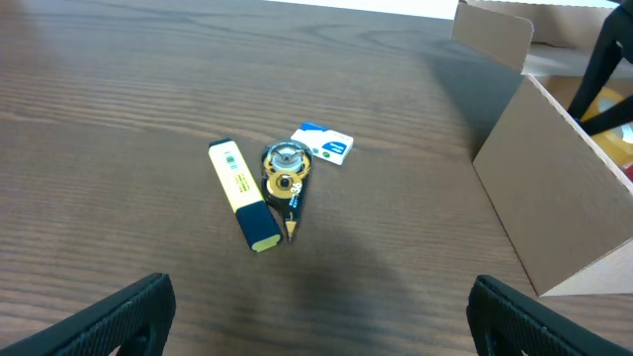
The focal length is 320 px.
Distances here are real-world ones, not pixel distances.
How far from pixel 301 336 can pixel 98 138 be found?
0.260 meters

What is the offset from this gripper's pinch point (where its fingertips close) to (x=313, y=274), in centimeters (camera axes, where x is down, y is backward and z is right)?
(3.5, -13.5, -0.3)

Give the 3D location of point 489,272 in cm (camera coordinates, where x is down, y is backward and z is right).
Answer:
(7.1, -24.1, 12.9)

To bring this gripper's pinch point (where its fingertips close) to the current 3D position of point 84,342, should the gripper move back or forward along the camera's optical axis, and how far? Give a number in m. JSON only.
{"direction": "back", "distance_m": 0.034}

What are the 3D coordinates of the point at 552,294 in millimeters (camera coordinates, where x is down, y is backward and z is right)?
(84, -230, 169)

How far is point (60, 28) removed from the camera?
1.421 ft

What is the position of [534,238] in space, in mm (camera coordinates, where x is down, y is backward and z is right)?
(43, -227, 154)

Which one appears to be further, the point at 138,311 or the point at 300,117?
the point at 300,117

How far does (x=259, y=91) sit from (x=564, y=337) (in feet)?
1.171

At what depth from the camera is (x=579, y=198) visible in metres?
0.191

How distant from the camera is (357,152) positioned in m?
0.316

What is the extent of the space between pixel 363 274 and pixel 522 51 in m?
0.211

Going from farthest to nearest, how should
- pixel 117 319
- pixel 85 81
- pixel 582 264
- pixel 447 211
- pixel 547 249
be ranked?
pixel 85 81 > pixel 447 211 > pixel 547 249 > pixel 582 264 > pixel 117 319

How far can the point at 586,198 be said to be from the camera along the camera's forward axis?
18.6 cm

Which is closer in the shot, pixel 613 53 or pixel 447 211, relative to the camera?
pixel 613 53

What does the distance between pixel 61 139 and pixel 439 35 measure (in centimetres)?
51.9

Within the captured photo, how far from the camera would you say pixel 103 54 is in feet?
1.308

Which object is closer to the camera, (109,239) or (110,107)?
(109,239)

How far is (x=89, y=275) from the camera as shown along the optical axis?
0.217 m

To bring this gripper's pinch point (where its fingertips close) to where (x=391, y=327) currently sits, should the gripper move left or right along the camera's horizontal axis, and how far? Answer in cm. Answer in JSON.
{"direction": "right", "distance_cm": 4.9}

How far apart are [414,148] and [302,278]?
0.587 ft

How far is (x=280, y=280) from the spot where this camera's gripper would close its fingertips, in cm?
13.8

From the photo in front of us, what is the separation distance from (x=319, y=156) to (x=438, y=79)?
22.3 cm

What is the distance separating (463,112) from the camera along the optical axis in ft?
1.229

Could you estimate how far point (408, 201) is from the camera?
0.921 ft

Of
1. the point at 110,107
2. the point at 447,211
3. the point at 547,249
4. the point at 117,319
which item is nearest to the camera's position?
the point at 117,319

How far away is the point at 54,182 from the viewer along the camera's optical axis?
0.869 feet
